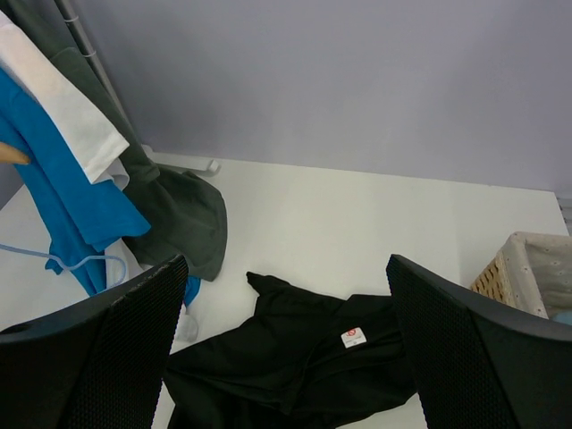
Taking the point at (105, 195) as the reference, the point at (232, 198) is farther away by 12.9 inches.
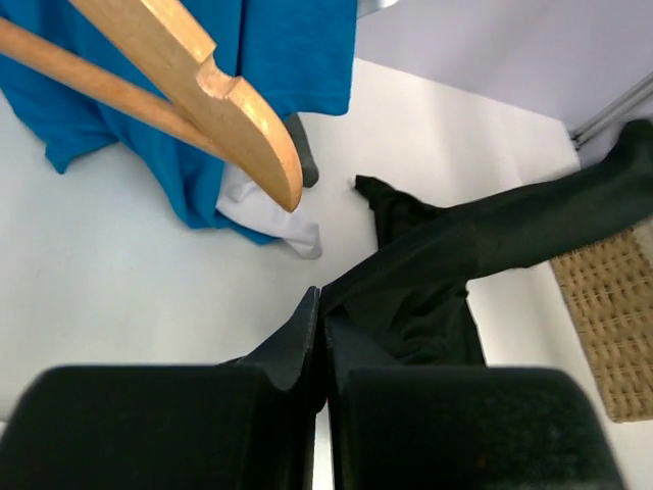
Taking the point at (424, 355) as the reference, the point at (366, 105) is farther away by 7.1 inches.
